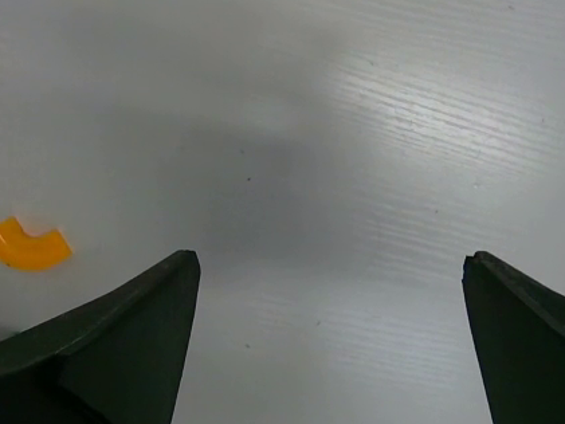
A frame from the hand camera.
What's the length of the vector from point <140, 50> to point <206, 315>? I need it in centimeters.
14.4 cm or so.
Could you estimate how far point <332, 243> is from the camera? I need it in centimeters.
It's about 28.5 cm away.
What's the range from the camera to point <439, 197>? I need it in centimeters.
Point <439, 197> sits about 27.6 cm away.
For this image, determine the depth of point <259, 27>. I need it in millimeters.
Point <259, 27> sits about 261 mm away.
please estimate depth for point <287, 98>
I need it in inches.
About 10.6 in from the camera.
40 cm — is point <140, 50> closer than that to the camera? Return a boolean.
True
